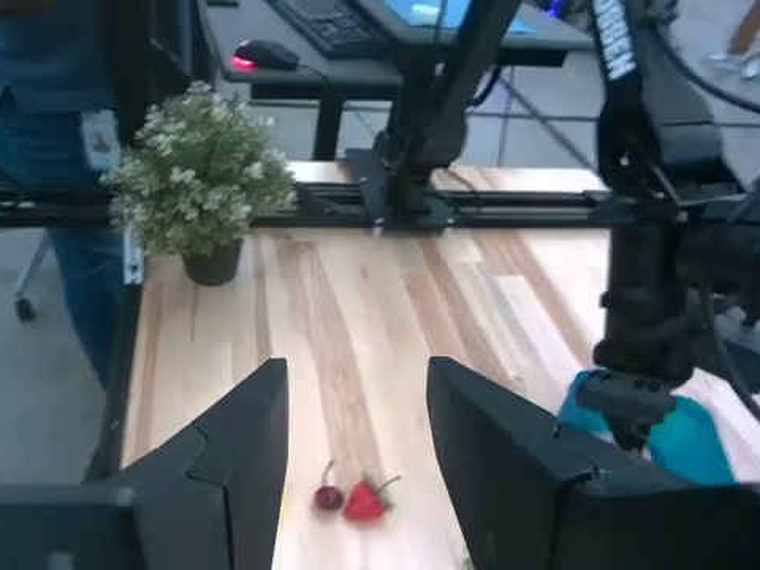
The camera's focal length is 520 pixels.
By how much should the gripper move forward to bring its tips level with the red strawberry at pixel (x=369, y=504) in cm? Leave out the unit.

24.1

Lateral offset direction of the red strawberry at pixel (x=369, y=504) relative to the TCP: left or right?

right

from the fingertips, is the fruit at pixel (x=328, y=499) under 20 cm away

no

